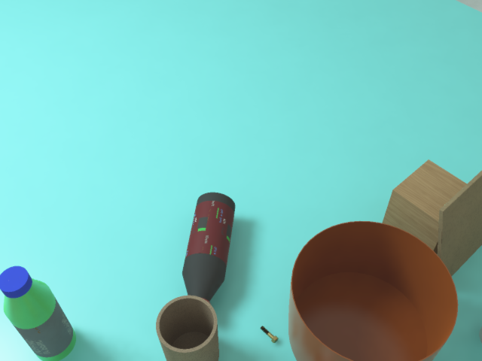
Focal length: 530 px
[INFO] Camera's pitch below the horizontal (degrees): 49
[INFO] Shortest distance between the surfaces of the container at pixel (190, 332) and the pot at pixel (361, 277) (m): 0.082
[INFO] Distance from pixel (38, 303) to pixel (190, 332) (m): 0.189
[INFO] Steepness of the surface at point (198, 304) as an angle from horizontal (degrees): 88
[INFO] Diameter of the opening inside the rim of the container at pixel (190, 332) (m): 0.059
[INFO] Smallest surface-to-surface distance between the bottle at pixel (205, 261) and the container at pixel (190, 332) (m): 0.009
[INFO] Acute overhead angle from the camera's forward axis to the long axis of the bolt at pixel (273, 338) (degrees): 44
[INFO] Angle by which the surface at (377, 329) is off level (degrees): 0
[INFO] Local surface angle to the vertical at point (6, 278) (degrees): 90
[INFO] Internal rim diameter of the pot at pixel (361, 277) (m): 0.173
